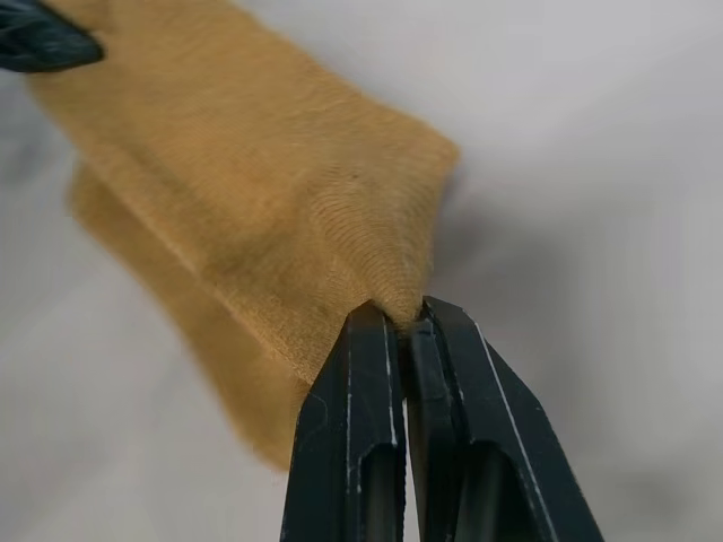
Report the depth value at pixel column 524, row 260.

14.9 cm

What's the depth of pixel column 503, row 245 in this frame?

15.2 cm

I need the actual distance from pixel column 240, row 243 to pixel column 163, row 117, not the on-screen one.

6.2 cm

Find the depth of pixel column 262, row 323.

10.4 cm

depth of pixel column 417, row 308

8.4 cm

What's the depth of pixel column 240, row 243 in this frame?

11.3 cm

